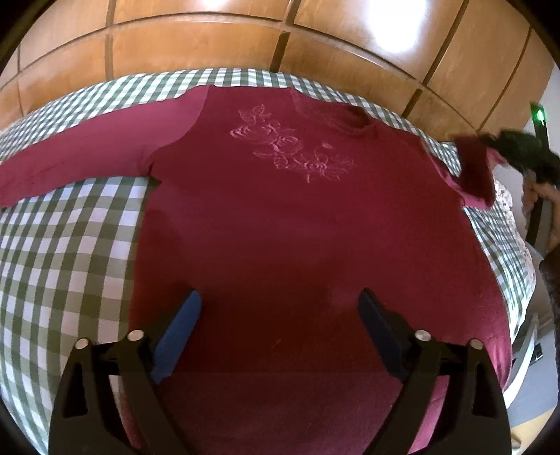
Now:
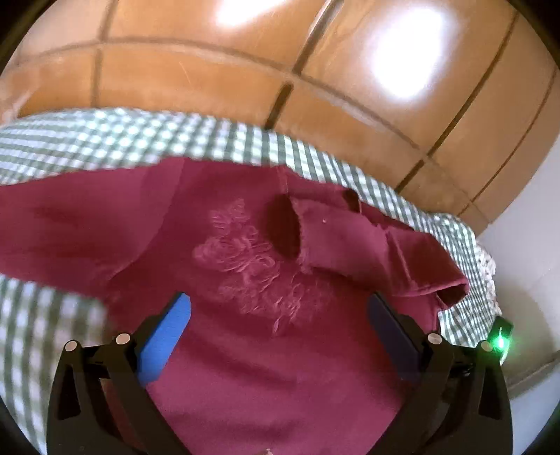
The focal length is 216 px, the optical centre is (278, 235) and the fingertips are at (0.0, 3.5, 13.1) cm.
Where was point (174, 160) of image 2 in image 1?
[200, 87]
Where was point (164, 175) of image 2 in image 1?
[192, 98]
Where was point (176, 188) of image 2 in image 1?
[205, 101]
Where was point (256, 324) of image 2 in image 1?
[290, 176]
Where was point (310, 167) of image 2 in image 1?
[316, 93]
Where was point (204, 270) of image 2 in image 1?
[239, 142]
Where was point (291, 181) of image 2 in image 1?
[302, 98]
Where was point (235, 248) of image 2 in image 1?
[263, 131]
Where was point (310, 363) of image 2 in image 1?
[346, 207]
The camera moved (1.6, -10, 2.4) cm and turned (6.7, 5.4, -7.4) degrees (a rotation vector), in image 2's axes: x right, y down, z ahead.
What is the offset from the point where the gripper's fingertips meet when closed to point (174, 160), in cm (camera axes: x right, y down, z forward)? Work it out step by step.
Same point in image 1: (200, 87)
Lens distortion: too large to triangulate
Depth by eye ≈ 22.7 cm
Right of the camera ≈ -12.5 cm
Down from the camera ≈ -9.0 cm
From the fingertips = (right, down, depth) - fingertips = (-12.5, -9.0, 22.7) - (0.0, 3.5, 13.1) = (-12.5, -12.5, 9.6) cm
Between the fingers? no
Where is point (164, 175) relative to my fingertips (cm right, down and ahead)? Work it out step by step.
Same point in image 1: (192, 98)
Lens distortion: too large to triangulate
Depth by eye ≈ 21.3 cm
Right of the camera ≈ -12.9 cm
Down from the camera ≈ -6.7 cm
From the fingertips = (right, down, depth) - fingertips = (-12.9, -6.7, 21.3) - (0.0, 3.5, 13.1) = (-12.9, -10.2, 8.2) cm
Between the fingers? no
